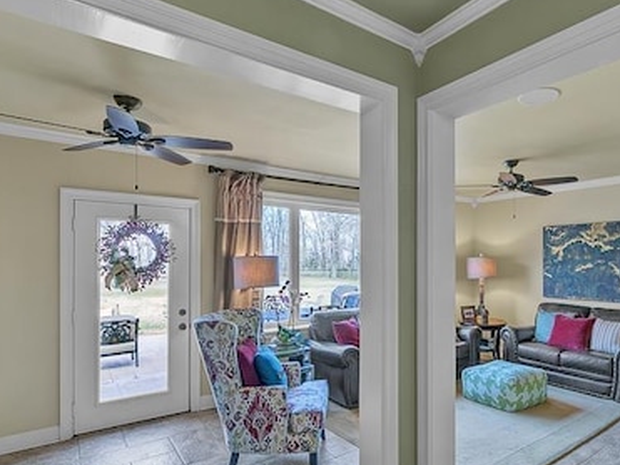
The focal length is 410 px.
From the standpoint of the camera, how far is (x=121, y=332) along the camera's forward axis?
4.12 m

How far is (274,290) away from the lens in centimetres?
504

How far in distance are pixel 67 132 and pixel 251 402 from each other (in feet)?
8.96

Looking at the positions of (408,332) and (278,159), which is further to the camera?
(278,159)

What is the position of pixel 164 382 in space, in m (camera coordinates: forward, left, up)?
(4.23, 1.34, -1.47)

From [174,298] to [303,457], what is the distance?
6.57ft

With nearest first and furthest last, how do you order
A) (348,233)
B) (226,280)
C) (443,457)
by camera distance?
(443,457) < (226,280) < (348,233)

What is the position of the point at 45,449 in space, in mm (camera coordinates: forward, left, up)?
(3675, 2063, -1772)

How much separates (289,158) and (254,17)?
2.76m

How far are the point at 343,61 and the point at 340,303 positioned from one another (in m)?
3.99

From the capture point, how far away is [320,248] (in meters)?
5.35

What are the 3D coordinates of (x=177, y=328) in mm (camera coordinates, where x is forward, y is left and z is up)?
(4326, 1237, -974)

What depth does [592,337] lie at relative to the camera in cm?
432

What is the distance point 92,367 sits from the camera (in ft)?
13.1

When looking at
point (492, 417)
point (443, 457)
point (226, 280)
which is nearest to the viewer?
point (443, 457)

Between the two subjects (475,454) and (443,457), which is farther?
(475,454)

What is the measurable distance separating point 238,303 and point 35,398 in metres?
1.76

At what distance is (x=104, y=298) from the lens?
4.08m

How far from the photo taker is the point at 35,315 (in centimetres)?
385

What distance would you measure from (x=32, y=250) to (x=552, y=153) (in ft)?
15.5

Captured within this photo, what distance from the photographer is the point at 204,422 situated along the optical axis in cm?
401

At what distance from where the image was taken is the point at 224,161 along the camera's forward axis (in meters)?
4.58

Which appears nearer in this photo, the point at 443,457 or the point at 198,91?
the point at 443,457
